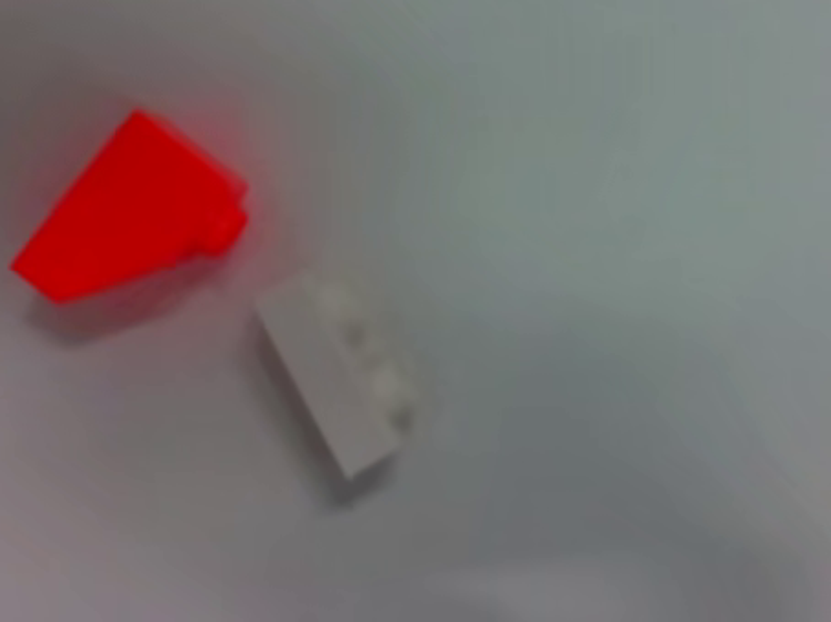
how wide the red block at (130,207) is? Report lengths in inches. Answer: Approx. 0.8 in
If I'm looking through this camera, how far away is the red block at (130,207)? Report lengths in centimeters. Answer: Approx. 17.3 cm
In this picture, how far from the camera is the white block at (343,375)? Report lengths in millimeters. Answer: Approx. 173 mm
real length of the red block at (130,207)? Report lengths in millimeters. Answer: Approx. 29 mm
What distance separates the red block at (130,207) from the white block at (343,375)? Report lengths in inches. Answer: Approx. 1.7 in
